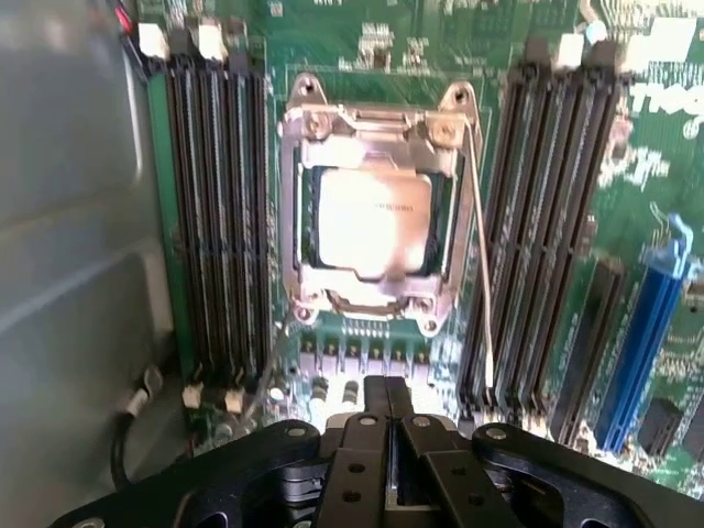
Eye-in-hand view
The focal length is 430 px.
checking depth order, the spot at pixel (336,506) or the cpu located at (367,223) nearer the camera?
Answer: the spot at pixel (336,506)
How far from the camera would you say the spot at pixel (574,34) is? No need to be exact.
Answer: about 15 centimeters
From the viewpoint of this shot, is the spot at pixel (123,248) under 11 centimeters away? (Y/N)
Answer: N
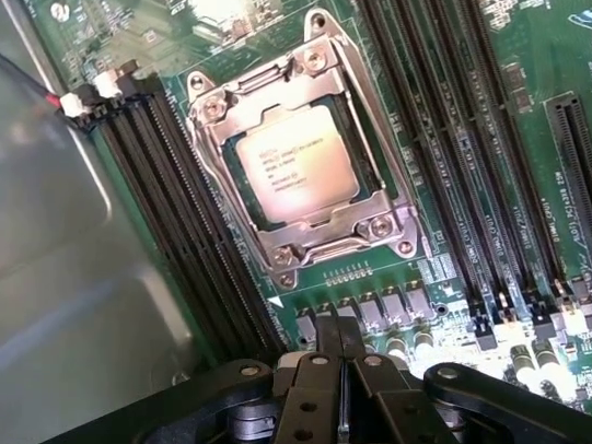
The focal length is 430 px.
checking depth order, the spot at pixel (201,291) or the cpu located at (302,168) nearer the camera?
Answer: the cpu located at (302,168)
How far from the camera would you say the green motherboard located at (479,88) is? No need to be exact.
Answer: about 15 centimeters
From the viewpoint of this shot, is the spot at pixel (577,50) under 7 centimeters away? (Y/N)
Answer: N
